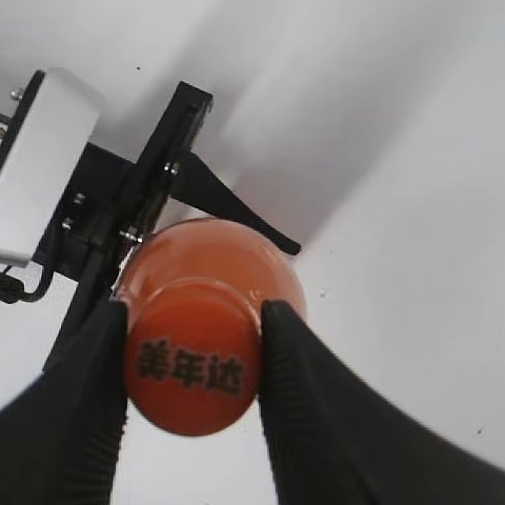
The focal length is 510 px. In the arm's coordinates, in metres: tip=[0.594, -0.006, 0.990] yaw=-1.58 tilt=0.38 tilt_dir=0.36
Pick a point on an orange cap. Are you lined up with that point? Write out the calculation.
Orange cap: pixel (190, 357)
Going straight down, the gripper lands at: (196, 341)
Error right in the picture ≈ 0.002 m
Error up in the picture ≈ 0.002 m
Picture right, in the arm's axes = (cos(yaw), sin(yaw)) = (cos(-1.58), sin(-1.58)) = (-0.009, -1.000)
Picture up, in the arm's axes = (-sin(yaw), cos(yaw)) = (1.000, -0.009)
Move = error right * picture right + error up * picture up = 0.002 * (-0.009, -1.000) + 0.002 * (1.000, -0.009) = (0.002, -0.002) m
New position = tip + move = (0.594, -0.006) + (0.002, -0.002) = (0.596, -0.008) m
Length of the move = sqrt(0.002^2 + (-0.002)^2) = 0.003 m
Lined up (within 0.02 m)? 0.003 < 0.02, so yes
